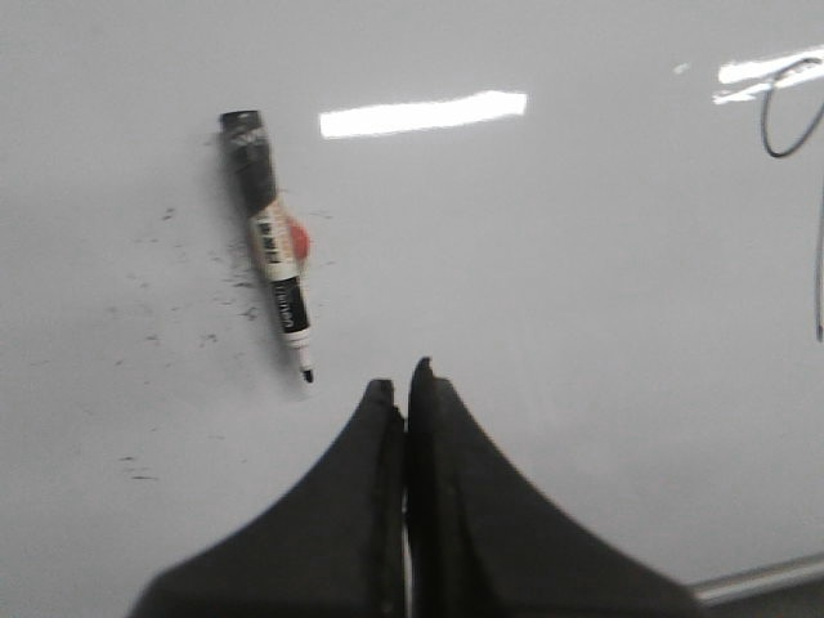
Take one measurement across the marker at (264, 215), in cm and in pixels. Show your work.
Real span ≈ 13.6 cm
Edges: (239, 111), (305, 378)
Span in pixels = √((305 - 239)² + (378 - 111)²) = 275 px
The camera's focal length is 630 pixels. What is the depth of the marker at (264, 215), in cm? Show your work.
Depth = focal length · real span / span in pixels = 630 · 13.6 / 275 = 31.2 cm
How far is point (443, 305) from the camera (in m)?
0.356
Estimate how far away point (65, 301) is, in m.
0.318
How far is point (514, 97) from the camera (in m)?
0.339
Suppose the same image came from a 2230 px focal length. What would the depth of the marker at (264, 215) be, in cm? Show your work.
Depth = focal length · real span / span in pixels = 2230 · 13.6 / 275 = 110.3 cm
